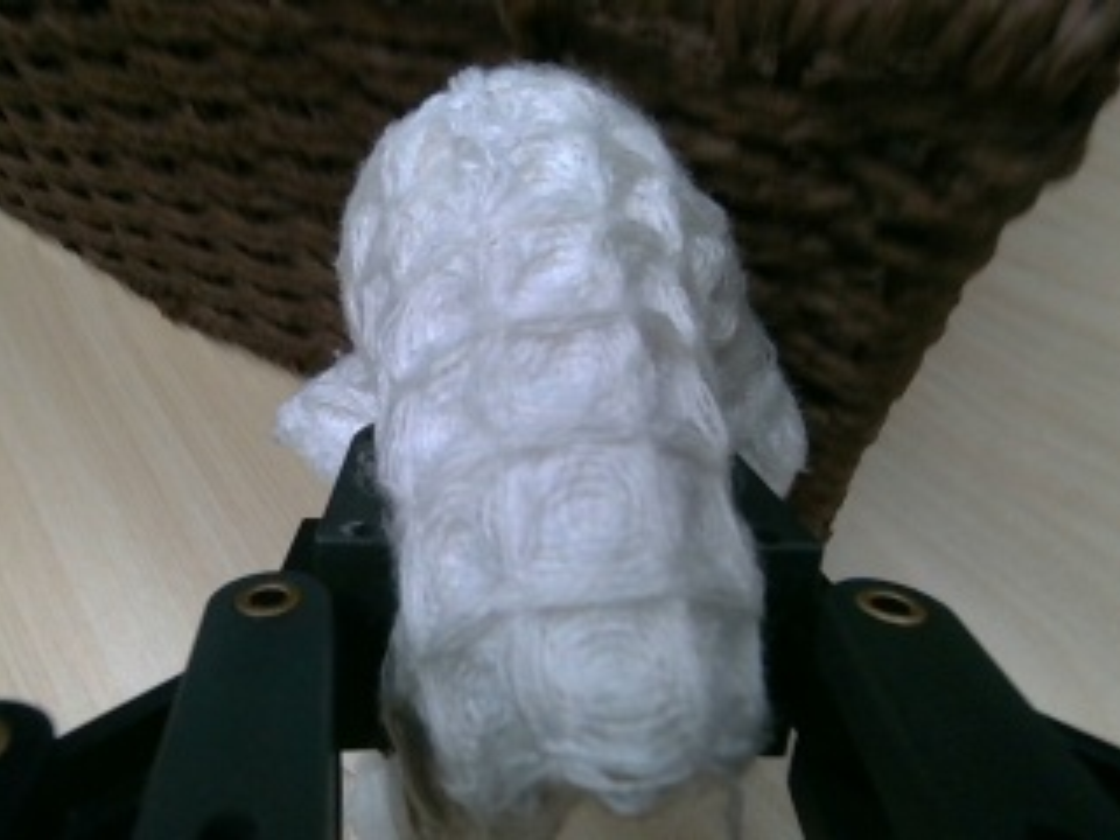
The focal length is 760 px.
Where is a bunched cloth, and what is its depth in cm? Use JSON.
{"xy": [558, 526], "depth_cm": 6.1}
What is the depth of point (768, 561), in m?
0.073
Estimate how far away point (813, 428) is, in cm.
10.7
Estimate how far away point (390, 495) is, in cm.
7.4
